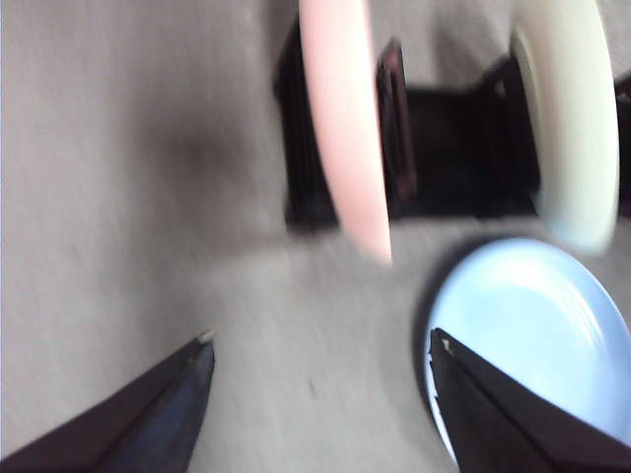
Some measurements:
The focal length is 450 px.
Q1. Ranking the surface at (592, 435) and the surface at (190, 101) by distance from the camera, which comes out farther? Answer in a sentence.
A1. In this photo, of the surface at (592, 435) and the surface at (190, 101), the more distant one is the surface at (190, 101).

Q2. How far back from the lens is the surface at (107, 336) (cm)? Answer in a sentence.
A2. The surface at (107, 336) appears at a camera distance of 29.1 centimeters.

Q3. Camera distance of the surface at (42, 421) (cm)? Answer in a sentence.
A3. Along the camera's viewing axis, the surface at (42, 421) is 27.2 centimeters out.

Q4. Which sits further from the lens, the surface at (573, 312) or the surface at (255, 315)? Answer in a sentence.
A4. Given the surface at (255, 315) and the surface at (573, 312), the farther one from the lens is the surface at (573, 312).

